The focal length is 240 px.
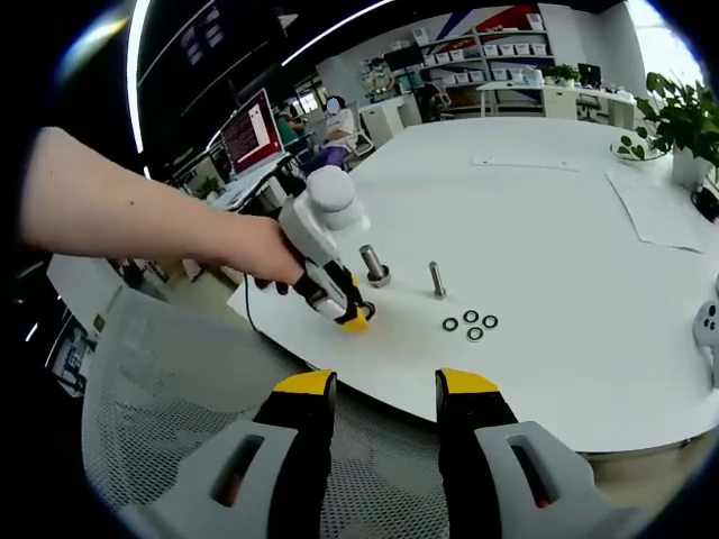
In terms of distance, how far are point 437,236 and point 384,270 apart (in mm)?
114

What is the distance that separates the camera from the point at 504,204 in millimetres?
388

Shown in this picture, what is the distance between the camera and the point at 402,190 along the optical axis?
1.859ft

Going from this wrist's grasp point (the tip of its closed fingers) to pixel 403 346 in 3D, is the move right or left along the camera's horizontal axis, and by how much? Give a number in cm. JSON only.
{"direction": "right", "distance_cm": 2.3}

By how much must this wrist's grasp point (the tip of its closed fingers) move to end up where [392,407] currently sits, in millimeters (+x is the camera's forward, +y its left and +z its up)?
(97, -7, -95)

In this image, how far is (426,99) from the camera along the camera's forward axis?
346.3 centimetres

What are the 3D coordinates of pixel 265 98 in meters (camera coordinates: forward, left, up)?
(0.536, 0.340, 0.526)

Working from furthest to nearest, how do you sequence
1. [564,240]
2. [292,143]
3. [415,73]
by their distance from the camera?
[415,73] → [292,143] → [564,240]

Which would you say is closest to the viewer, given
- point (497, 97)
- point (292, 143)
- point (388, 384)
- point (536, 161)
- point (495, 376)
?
point (495, 376)

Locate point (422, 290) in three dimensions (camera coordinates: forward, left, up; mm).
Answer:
(326, -66, -31)

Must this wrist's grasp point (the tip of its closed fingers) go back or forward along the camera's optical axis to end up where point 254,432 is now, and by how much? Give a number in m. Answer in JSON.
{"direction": "back", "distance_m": 0.075}

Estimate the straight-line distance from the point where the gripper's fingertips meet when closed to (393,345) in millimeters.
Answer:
160

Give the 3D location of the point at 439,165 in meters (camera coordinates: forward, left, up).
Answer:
(0.603, -0.179, 0.286)

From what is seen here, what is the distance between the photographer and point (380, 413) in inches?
8.95

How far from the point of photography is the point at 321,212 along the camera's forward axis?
190mm

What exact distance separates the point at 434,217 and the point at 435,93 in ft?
14.879

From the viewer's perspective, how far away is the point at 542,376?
18.1 centimetres

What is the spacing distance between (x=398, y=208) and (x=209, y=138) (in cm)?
565.2

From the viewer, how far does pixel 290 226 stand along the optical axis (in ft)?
0.649

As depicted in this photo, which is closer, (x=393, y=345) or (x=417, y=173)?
(x=393, y=345)

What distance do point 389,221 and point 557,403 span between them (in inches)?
16.91

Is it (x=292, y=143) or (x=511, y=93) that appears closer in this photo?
(x=292, y=143)

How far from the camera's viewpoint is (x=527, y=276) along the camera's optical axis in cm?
27.1

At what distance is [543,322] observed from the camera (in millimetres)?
221

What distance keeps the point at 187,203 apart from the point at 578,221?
0.523 m

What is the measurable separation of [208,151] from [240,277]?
396.2 centimetres

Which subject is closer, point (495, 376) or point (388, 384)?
point (495, 376)
